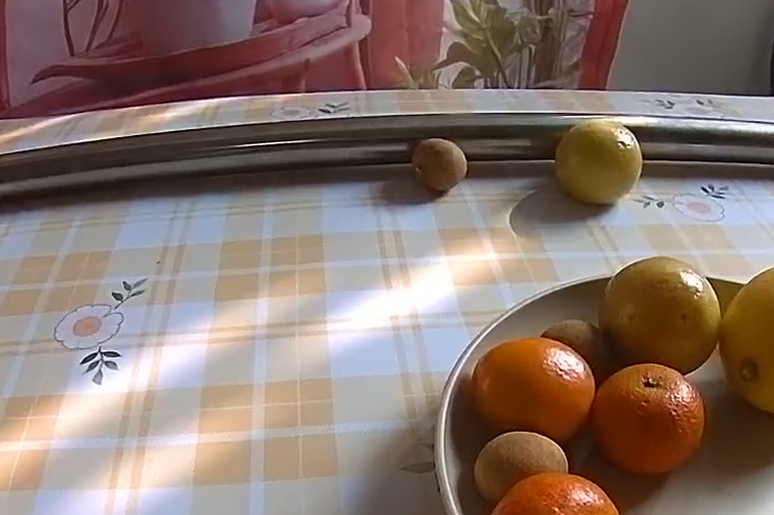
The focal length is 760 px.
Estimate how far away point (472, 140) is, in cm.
40.8
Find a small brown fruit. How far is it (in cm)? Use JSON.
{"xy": [507, 458], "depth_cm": 22.1}
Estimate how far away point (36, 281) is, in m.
0.326
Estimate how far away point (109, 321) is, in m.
0.306
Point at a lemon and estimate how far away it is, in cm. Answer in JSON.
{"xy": [597, 155], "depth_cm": 37.7}
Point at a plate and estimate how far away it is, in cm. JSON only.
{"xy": [767, 476], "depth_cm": 24.4}
